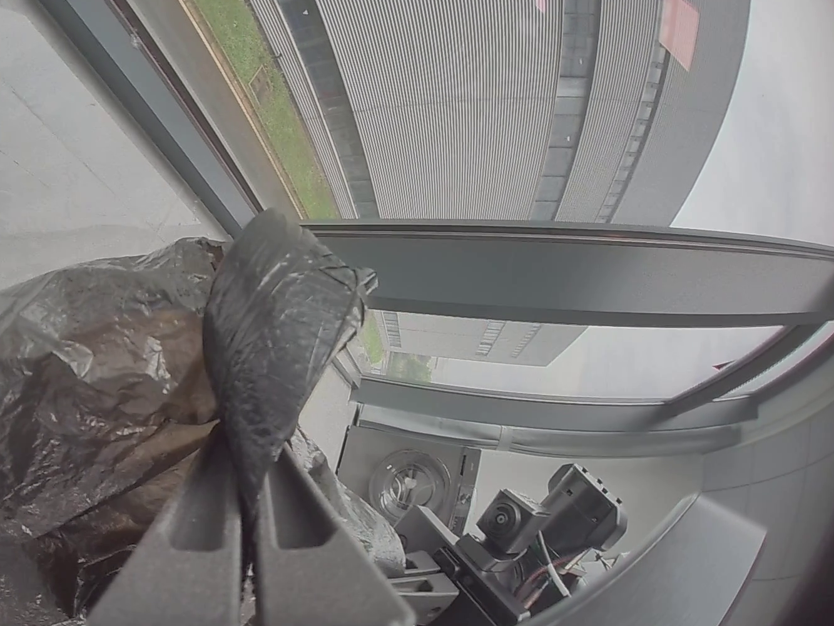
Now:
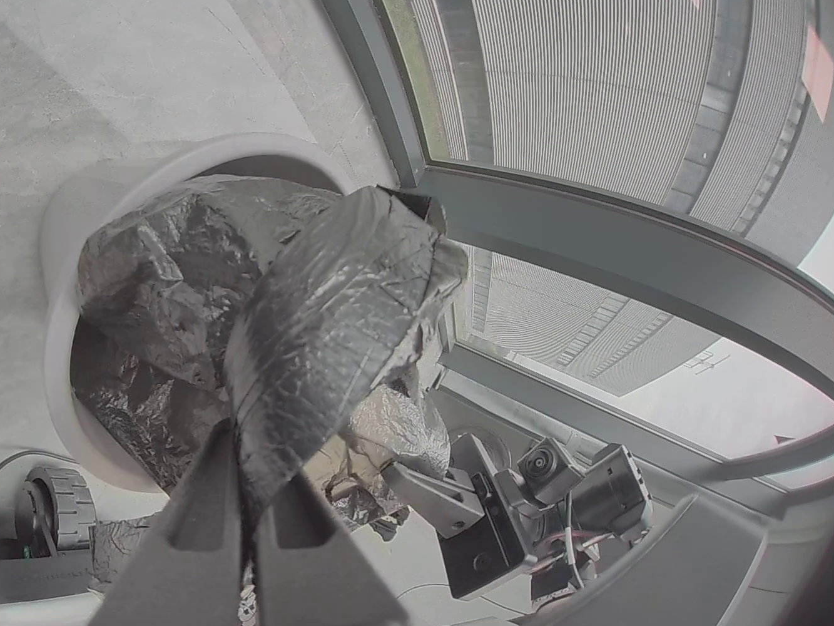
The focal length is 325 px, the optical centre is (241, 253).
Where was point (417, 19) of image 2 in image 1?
[218, 95]
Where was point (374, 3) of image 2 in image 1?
[173, 85]
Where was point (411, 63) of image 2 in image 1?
[224, 138]
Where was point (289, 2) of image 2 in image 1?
[73, 104]
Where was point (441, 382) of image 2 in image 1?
[360, 417]
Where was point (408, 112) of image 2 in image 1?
[233, 187]
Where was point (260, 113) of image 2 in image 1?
[50, 229]
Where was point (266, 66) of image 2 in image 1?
[50, 178]
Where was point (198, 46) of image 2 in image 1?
out of view
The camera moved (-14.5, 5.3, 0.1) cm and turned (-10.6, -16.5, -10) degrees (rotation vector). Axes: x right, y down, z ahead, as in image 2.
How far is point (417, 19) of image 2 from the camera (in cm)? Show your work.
Same point in image 1: (218, 95)
Lens distortion: too large to triangulate
Depth ~ 42.9 cm
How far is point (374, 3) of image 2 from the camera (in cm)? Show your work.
Same point in image 1: (173, 85)
Lens distortion: too large to triangulate
Depth ~ 44.3 cm
